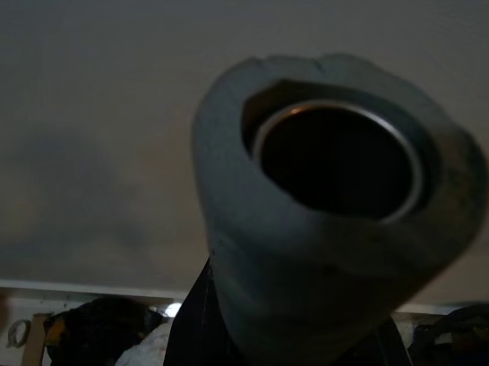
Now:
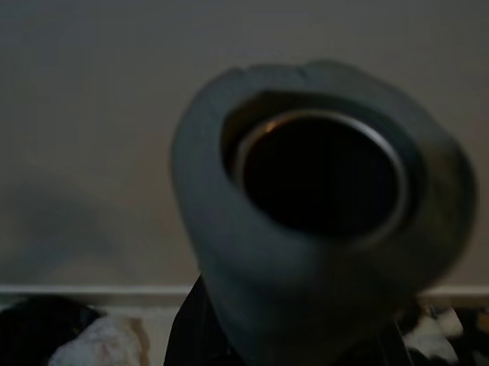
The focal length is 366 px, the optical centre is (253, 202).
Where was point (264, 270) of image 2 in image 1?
on the gripper
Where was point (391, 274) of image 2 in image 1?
on the gripper
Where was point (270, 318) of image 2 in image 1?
on the gripper
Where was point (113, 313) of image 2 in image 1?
hidden
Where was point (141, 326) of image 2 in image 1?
hidden
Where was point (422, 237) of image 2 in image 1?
on the gripper
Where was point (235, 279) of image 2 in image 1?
on the gripper
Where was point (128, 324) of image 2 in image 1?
hidden
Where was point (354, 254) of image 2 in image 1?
on the gripper
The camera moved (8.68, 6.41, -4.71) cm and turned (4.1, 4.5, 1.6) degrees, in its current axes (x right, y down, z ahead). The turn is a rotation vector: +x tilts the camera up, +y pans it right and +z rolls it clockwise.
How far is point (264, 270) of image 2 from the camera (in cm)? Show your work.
Match in image 1: it moves with the camera, so can't triangulate
Estimated depth ≈ 5.7 cm
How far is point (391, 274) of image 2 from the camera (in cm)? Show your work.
Match in image 1: it moves with the camera, so can't triangulate
Estimated depth ≈ 6.4 cm
